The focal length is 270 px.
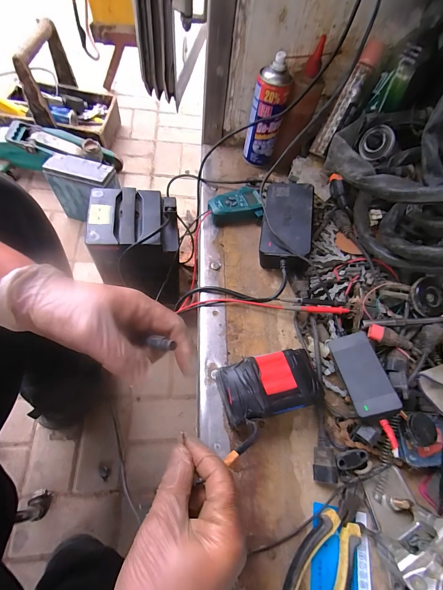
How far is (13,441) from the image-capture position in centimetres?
57.1

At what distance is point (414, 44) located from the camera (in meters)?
0.50

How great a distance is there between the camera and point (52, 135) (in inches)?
34.98

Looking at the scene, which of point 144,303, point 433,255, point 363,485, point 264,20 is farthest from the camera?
point 264,20

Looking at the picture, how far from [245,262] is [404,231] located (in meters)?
0.29

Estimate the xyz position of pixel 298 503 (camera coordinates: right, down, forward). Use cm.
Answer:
(9.7, 26.5, 32.2)

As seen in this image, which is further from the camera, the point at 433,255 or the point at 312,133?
the point at 312,133

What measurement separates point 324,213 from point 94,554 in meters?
0.76

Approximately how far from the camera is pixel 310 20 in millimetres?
506

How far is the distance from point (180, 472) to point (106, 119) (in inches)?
48.05

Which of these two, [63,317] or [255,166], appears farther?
[255,166]

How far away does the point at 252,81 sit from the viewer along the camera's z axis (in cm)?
56.0

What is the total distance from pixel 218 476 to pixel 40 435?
1.914 ft

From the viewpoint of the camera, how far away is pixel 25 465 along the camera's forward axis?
550 mm

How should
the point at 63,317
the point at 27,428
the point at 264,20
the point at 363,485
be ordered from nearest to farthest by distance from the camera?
the point at 63,317
the point at 363,485
the point at 264,20
the point at 27,428

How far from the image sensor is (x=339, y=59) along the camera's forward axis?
0.55 meters

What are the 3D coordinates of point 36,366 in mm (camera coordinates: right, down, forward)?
(-327, 129, 471)

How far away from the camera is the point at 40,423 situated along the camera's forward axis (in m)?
0.56

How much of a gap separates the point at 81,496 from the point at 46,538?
3.31 inches

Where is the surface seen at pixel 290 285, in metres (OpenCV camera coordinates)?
(0.122, -0.014, 0.483)

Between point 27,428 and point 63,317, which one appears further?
point 27,428

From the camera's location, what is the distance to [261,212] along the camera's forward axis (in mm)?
536

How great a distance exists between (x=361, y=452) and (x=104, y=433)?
52.6cm
